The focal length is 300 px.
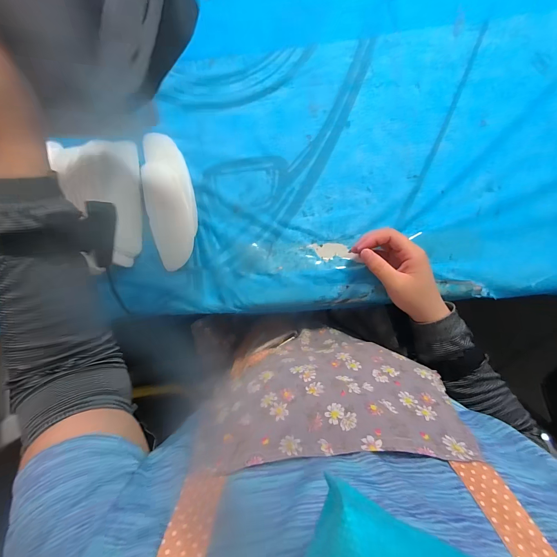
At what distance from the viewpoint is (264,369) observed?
35.7 cm

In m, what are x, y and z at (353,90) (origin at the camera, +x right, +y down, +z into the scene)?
(0.116, -0.293, 0.464)

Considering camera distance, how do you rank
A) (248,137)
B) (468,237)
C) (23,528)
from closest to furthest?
(23,528)
(468,237)
(248,137)

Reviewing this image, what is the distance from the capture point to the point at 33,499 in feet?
0.721

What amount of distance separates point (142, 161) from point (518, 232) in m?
0.577

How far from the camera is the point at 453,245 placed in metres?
0.429

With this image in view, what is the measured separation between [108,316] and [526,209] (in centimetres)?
58.1

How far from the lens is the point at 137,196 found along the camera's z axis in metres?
0.469

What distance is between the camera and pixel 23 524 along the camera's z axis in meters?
0.213

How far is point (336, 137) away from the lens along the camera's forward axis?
1.502 ft

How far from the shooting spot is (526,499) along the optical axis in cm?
21.2

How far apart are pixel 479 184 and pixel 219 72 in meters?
0.435

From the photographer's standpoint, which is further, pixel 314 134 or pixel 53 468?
pixel 314 134

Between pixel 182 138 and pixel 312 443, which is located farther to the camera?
pixel 182 138

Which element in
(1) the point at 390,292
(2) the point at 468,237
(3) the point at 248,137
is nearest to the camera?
(1) the point at 390,292

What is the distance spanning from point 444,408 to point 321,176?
0.338 meters

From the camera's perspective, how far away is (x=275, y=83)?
471mm

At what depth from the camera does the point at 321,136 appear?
0.459 meters

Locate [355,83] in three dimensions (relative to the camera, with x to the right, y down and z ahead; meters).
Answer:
(0.120, -0.303, 0.465)

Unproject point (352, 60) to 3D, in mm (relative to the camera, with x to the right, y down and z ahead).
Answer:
(116, -344, 469)

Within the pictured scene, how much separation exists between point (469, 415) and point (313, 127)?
43.1 cm

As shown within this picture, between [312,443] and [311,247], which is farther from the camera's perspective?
[311,247]

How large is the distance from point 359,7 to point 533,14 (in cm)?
25.6
